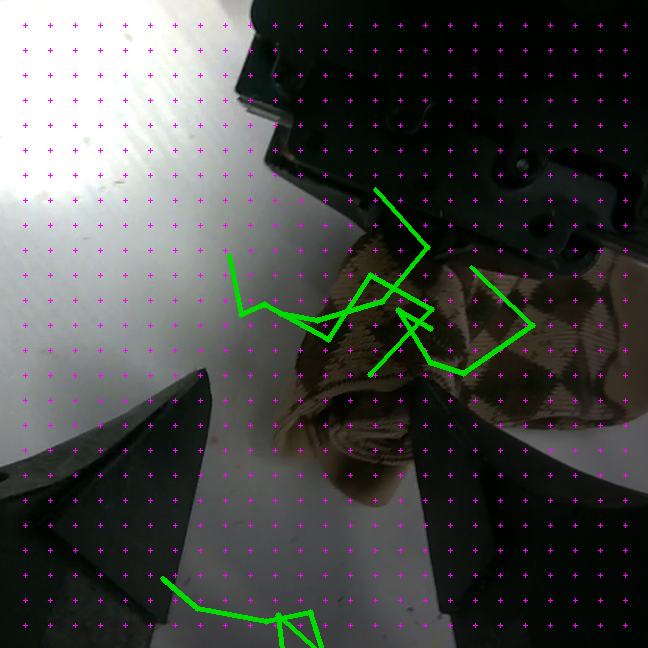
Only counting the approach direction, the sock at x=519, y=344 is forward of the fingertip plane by 0.04 metres.
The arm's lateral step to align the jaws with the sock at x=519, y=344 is 0.08 metres right.
